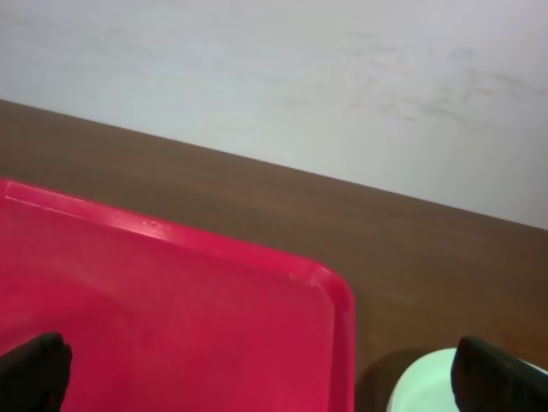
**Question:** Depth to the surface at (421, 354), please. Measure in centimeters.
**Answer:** The depth is 34.4 cm.

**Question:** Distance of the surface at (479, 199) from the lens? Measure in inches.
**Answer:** That's 24.3 in.

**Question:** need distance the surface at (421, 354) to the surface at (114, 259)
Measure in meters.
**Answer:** 0.283 m

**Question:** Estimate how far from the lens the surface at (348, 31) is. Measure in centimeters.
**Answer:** It's 54.0 cm away.

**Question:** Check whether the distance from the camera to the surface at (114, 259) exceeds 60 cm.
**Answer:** no

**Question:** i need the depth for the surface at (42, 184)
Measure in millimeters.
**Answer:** It's 456 mm away.

